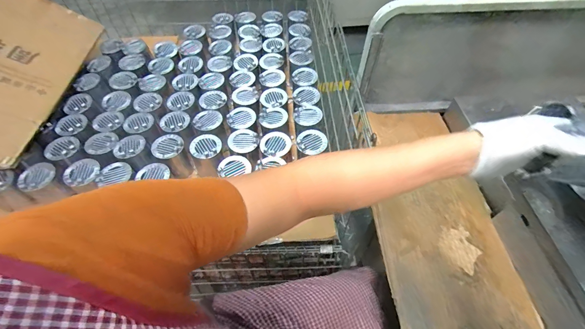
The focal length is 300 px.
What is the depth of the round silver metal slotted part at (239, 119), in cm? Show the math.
Opposite edges: (226, 117), (256, 117)
True span: about 9.4 cm
Span in the image = 256 - 226 = 30 px
Depth = focal length * true span / span in the image = 300 * 9.4 / 30 = 94.0 cm
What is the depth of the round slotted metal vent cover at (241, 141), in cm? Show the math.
Opposite edges: (227, 141), (259, 141)
True span: about 9.3 cm
Span in the image = 259 - 227 = 32 px
Depth = focal length * true span / span in the image = 300 * 9.3 / 32 = 87.2 cm
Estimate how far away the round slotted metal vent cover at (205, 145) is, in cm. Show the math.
Opposite edges: (188, 146), (222, 146)
True span: about 9.4 cm
Span in the image = 222 - 188 = 34 px
Depth = focal length * true span / span in the image = 300 * 9.4 / 34 = 82.9 cm
